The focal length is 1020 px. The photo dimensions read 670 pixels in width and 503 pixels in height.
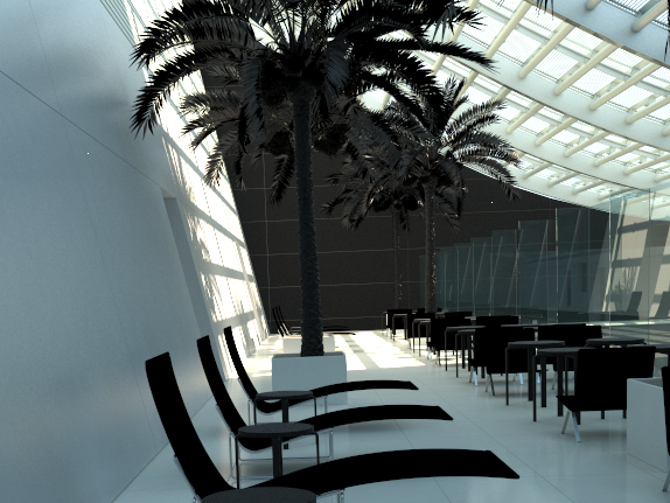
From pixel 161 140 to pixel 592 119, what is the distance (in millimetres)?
12514

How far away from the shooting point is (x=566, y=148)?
32.4 metres

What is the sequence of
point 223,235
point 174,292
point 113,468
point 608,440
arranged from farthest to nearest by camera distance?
point 223,235 > point 174,292 > point 608,440 > point 113,468

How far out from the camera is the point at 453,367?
19187mm

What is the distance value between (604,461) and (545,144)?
980 inches

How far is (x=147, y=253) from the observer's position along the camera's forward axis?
41.5 ft

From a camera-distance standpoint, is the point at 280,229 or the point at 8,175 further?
the point at 280,229

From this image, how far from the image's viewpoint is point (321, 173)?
128 feet

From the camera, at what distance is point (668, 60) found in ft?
66.4

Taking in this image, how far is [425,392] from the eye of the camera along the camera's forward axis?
47.8 ft

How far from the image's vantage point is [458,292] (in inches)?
1092

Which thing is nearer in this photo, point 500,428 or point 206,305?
point 500,428

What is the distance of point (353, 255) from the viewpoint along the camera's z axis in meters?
38.7

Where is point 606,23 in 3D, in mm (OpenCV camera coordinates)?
(5036, -4148, 20256)

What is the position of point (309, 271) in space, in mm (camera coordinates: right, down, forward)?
(-344, 278, 14009)

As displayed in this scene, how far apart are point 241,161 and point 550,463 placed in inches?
543

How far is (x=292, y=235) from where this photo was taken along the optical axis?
127 ft

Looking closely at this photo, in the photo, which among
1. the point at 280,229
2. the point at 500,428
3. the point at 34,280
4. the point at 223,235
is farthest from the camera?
the point at 280,229

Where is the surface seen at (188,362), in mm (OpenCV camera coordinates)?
(-1968, 1476, 13568)

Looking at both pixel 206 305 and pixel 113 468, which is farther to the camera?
pixel 206 305

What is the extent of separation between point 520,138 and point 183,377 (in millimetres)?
21638

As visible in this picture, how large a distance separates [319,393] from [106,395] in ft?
10.7

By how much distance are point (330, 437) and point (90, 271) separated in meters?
2.62
